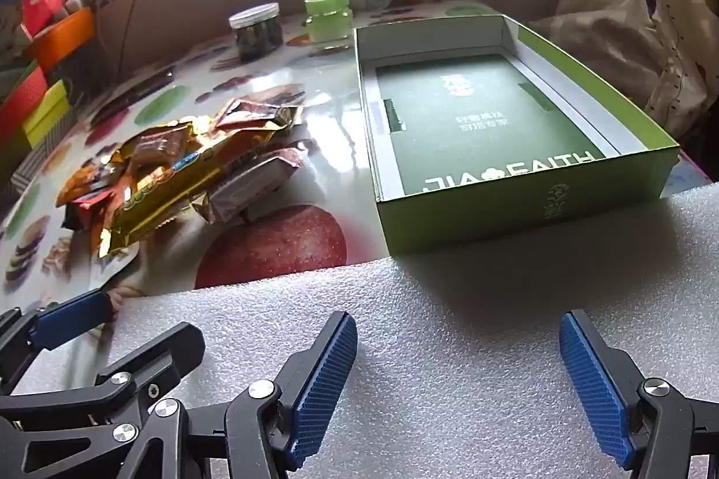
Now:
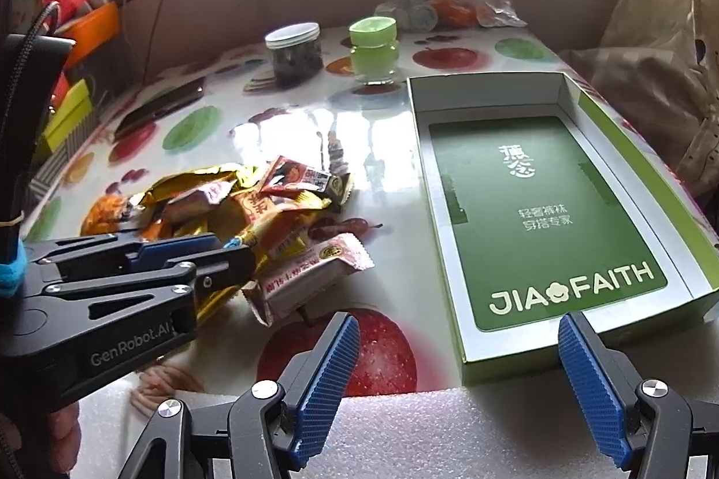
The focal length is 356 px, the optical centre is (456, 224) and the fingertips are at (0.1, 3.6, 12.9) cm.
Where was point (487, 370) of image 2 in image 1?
[411, 221]
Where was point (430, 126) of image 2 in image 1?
[376, 69]
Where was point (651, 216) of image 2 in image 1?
[591, 115]
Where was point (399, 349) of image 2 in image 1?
[331, 233]
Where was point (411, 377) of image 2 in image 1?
[340, 256]
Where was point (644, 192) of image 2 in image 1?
[583, 94]
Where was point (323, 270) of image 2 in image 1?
[264, 171]
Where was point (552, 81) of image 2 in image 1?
[493, 24]
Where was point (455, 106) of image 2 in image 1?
[402, 53]
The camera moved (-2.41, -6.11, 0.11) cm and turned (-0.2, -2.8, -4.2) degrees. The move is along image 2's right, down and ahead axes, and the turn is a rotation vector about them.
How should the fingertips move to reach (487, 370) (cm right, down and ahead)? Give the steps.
In image 1: (411, 221)
Lens distortion: small
With the camera's turn undone = (411, 221) rotated by (0.2, 2.8, 4.2) degrees = (429, 217)
Disparity in y = 217 - 370 = -153 px
Pixels from centre = 217 - 224 = -7 px
Depth = (focal length * move down - pixels from centre * move ahead) / disparity = (356 * (-6.11) - (-7) * 0.11) / (-153) = (-2175.16 - (-0.77)) / (-153) = -2174.39 / (-153) = 14.2 cm
Right of the camera ≈ 1.3 cm
Down from the camera ≈ 6.2 cm
Offset = (right, down, depth) - fingertips = (1.3, 6.2, 14.2) - (0.1, 3.6, 12.9) = (1.2, 2.6, 1.3) cm
Would closing now pinch that exact spot? no
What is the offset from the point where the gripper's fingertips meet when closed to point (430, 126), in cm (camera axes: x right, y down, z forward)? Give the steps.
In image 1: (376, 69)
Lens distortion: too large to triangulate
Estimated depth ≈ 29.1 cm
Right of the camera ≈ -2.2 cm
Down from the camera ≈ -8.2 cm
Offset = (right, down, depth) - fingertips = (-2.2, -8.2, 29.1) - (0.1, 3.6, 12.9) = (-2.3, -11.8, 16.2) cm
Would closing now pinch that exact spot? no
